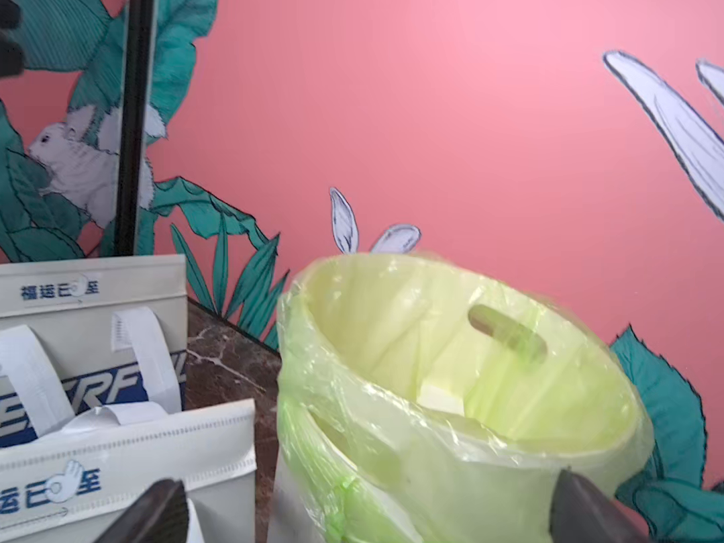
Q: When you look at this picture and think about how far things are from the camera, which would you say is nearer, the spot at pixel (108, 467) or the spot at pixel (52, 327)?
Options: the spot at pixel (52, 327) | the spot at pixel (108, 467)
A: the spot at pixel (108, 467)
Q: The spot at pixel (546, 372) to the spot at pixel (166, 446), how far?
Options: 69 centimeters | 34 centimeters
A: 34 centimeters
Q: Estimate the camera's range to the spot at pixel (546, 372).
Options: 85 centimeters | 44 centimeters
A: 44 centimeters
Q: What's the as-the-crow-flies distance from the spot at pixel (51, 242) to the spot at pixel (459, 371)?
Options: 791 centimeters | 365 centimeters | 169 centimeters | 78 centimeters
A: 78 centimeters
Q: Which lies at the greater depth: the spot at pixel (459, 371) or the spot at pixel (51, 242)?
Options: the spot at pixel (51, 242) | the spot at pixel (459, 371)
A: the spot at pixel (51, 242)
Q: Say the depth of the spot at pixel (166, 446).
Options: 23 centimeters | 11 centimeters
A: 23 centimeters
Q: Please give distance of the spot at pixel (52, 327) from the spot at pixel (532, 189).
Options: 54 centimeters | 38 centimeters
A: 54 centimeters
